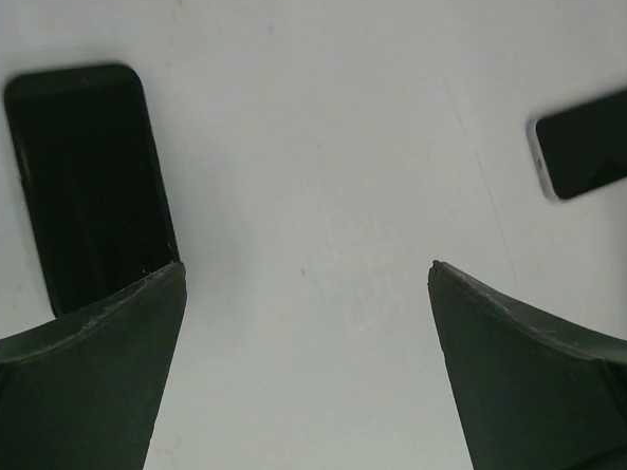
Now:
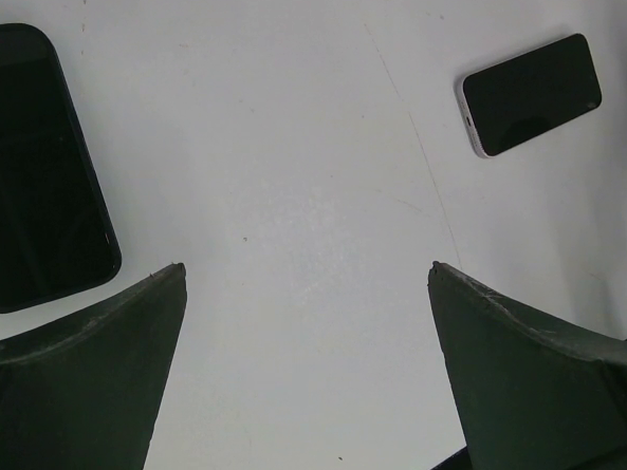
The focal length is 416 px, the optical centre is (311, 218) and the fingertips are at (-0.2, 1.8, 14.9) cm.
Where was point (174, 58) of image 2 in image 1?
[246, 94]
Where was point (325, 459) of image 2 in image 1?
out of view
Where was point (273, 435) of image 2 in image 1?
out of view
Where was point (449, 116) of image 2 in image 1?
[520, 158]
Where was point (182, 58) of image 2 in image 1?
[253, 95]
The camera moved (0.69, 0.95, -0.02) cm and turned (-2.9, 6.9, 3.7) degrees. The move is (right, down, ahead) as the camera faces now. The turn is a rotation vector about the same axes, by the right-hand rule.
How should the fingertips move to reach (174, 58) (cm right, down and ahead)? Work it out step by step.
Same point in image 1: (246, 94)
Lens distortion: small
With the camera's turn undone = (246, 94) rotated by (2.9, -6.9, -3.7) degrees = (183, 73)
Disparity in y = 73 - 58 = 15 px
Pixels from centre = 73 - 218 = -145 px
Depth = (focal length * move down - pixels from centre * move ahead) / disparity = (416 * 0.95 - (-145) * (-0.02)) / 15 = (395.2 - 2.9) / 15 = 392.3 / 15 = 26.2 cm
Right of the camera = (x - centre x) * depth / focal length = (174 - 311) * 26.2 / 416 = -8.6 cm
Down from the camera = (y - centre y) * depth / focal length = (58 - 218) * 26.2 / 416 = -10.1 cm
Offset = (right, down, depth) - fingertips = (-8.6, -10.1, 26.2) - (-0.2, 1.8, 14.9) = (-8.4, -11.9, 11.3) cm
If I closed now, would that point be between the fingertips? no
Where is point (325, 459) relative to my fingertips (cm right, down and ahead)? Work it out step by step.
Same point in image 1: out of view, so can't triangulate
Depth ≈ 30.1 cm
Right of the camera ≈ 1.0 cm
Down from the camera ≈ 17.8 cm
Offset = (right, down, depth) - fingertips = (1.0, 17.8, 30.1) - (-0.2, 1.8, 14.9) = (1.2, 16.0, 15.2) cm
If I closed now, would that point be between the fingertips? no
